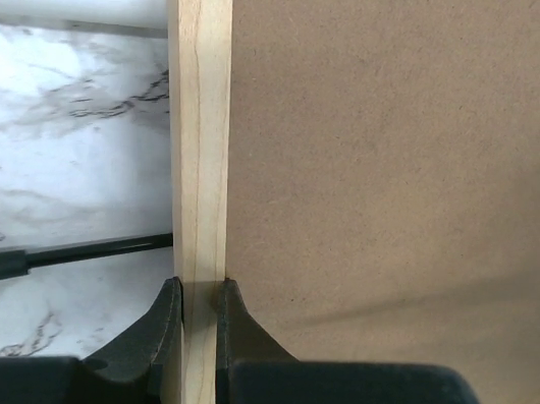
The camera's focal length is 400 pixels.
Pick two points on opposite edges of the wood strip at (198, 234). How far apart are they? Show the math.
True size: about 1.8 cm
Opposite edges: (174, 234), (225, 234)
Size in pixels = 225 - 174 = 51 px
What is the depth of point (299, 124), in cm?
14.9
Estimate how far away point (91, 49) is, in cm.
13.5
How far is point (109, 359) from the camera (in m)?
0.077
